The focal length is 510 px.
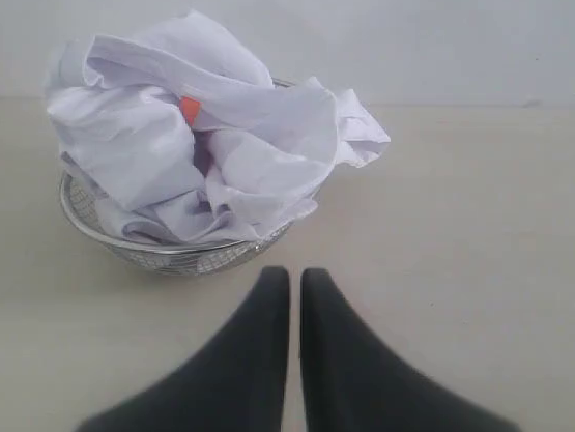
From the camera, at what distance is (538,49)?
642mm

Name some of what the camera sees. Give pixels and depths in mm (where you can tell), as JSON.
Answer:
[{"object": "shirt", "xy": [180, 159], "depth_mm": 352}, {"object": "wire-mesh basket", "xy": [180, 256]}, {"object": "small orange tag", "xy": [188, 109], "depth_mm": 368}]

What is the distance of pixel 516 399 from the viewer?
0.318 m

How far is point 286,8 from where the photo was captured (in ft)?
1.994

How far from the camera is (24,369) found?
0.331 metres

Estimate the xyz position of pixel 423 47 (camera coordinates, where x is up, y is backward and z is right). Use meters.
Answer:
(0.216, -0.639, 0.173)

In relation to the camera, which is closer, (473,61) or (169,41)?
(169,41)

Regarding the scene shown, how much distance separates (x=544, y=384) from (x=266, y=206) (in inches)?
8.18

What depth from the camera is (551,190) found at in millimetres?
512

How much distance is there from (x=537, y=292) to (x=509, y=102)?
37.7 centimetres

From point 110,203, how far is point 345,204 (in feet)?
0.717

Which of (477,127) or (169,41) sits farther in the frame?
(477,127)

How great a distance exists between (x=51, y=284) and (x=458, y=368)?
0.296 m

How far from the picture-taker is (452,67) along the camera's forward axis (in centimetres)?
65.5

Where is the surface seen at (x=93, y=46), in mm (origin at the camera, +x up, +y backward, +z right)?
(110, -331, -126)

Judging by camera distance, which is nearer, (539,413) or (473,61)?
(539,413)

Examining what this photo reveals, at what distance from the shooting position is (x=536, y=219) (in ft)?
1.547

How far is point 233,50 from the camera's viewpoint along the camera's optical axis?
39.8 centimetres
